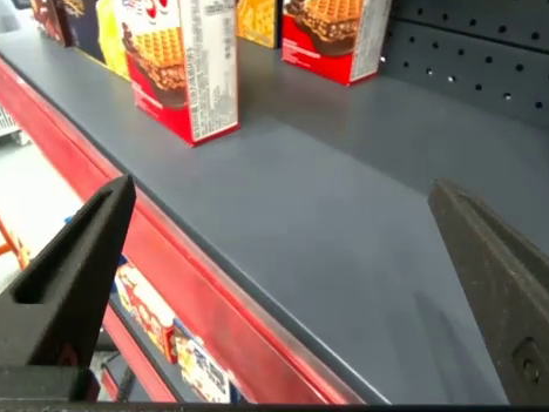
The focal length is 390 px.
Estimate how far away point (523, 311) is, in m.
0.08
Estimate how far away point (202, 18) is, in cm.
24.4
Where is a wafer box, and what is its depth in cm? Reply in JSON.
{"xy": [336, 19], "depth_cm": 36.9}
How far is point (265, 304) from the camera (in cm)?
19.2
